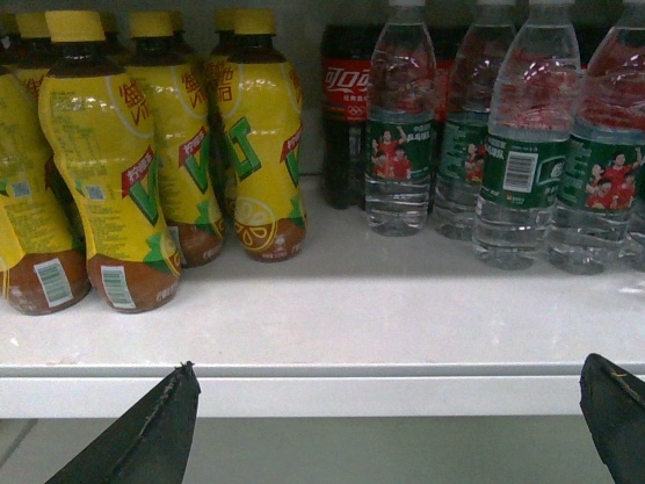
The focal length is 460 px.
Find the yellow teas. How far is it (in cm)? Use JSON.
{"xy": [115, 165], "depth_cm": 29.5}
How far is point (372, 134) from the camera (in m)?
0.43
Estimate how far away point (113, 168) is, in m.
0.29
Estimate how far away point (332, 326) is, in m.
0.34
